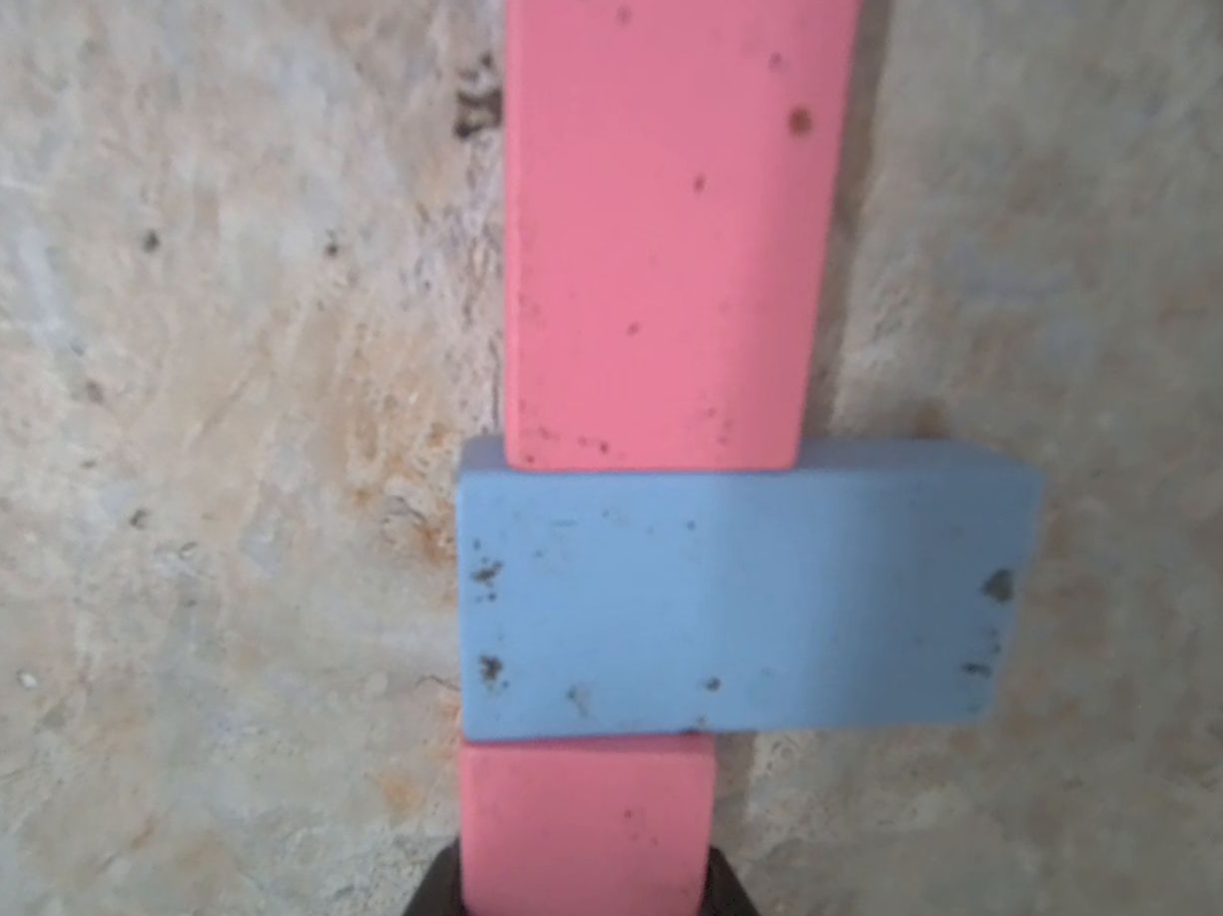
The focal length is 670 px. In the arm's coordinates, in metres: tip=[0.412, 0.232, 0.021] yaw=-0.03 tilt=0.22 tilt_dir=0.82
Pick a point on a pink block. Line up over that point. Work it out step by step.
Pink block: at (583, 845)
Spot straight below the gripper: (574, 875)
Offset right in the picture ≈ -0.002 m
Offset up in the picture ≈ 0.017 m
Picture right, in the arm's axes = (cos(yaw), sin(yaw)) = (cos(-0.03), sin(-0.03)) = (1.000, -0.030)
Picture up, in the arm's axes = (-sin(yaw), cos(yaw)) = (0.030, 1.000)
Move = offset right × picture right + offset up × picture up = -0.002 × (1.000, -0.030) + 0.017 × (0.030, 1.000) = (-0.001, 0.017) m
Target = tip + move = (0.412, 0.232) + (-0.001, 0.017) = (0.411, 0.249) m
Distance to move = √((-0.001)² + 0.017²) = 0.017 m
Lined up already (within 0.02 m)? 0.017 < 0.02, so yes
